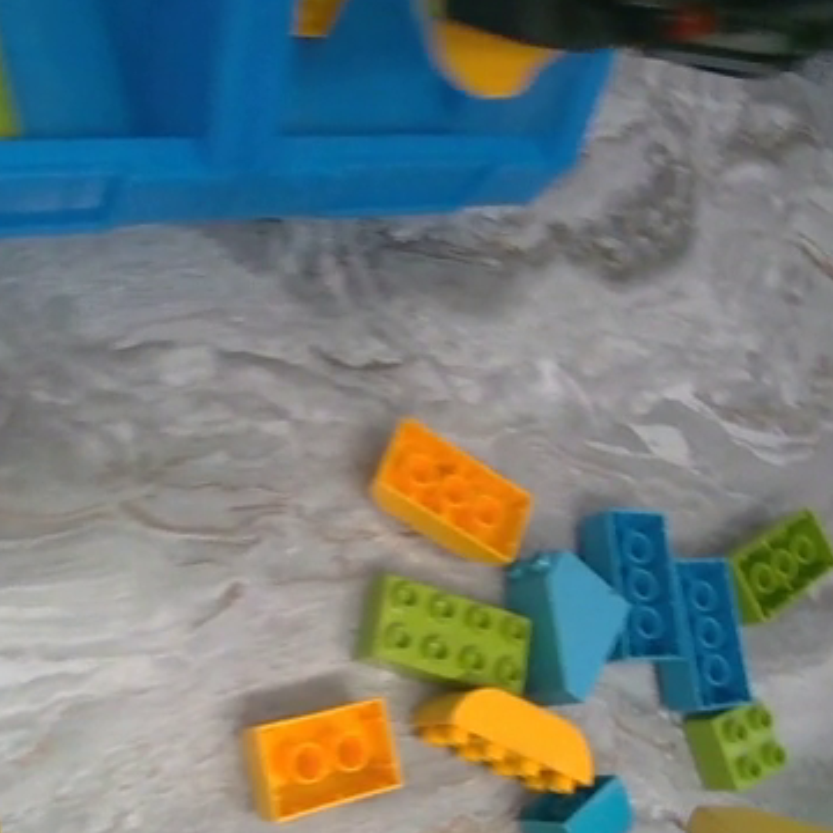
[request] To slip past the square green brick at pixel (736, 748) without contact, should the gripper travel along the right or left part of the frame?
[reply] left
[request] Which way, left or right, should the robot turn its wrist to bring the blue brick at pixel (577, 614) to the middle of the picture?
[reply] right
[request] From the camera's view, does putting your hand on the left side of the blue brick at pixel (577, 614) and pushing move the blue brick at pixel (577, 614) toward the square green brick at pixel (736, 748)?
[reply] yes
